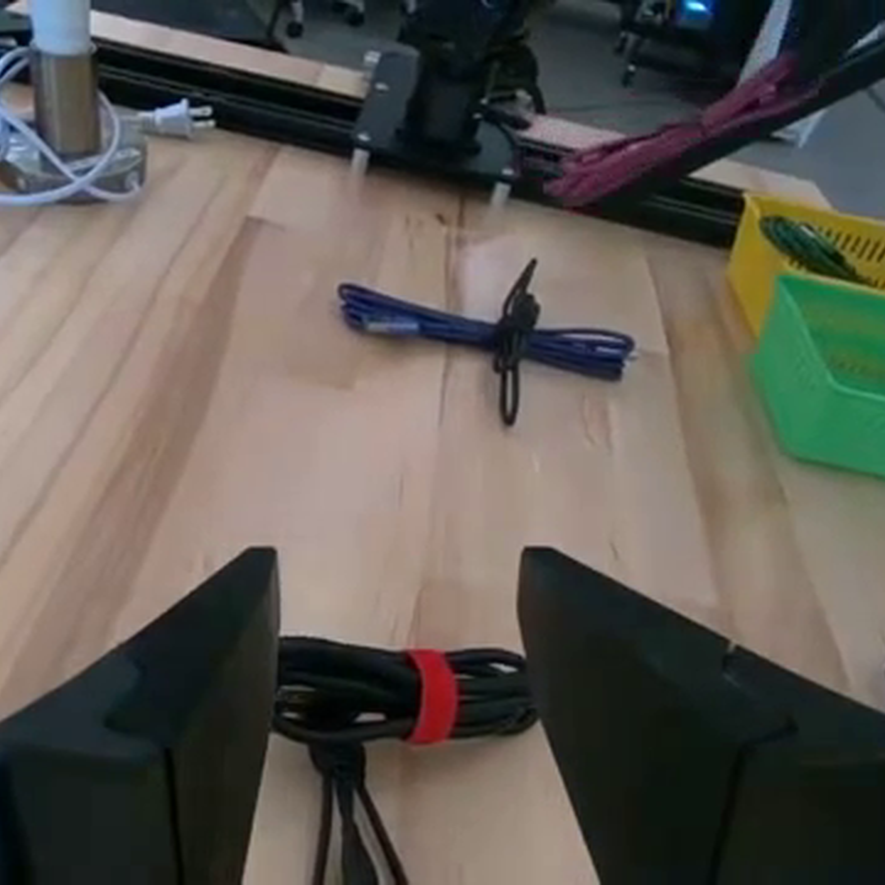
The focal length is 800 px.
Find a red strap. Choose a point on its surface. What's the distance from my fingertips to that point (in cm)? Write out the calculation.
Where the fingertips would meet: at (407, 589), depth ≈ 11.0 cm
Red strap: at (438, 684), depth ≈ 25.9 cm
Forward = object depth − fingertip depth = 25.9 − 11.0 = 14.9 cm
Right of the fingertips ≈ 2.4 cm
Down from the fingertips ≈ 5.7 cm
Straight-line distance = √(forward² + right² + down²) = √(14.9² + 2.4² + 5.7²) = 16.1 cm
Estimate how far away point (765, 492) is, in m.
0.411
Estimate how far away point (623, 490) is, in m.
0.393
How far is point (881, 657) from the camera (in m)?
0.346
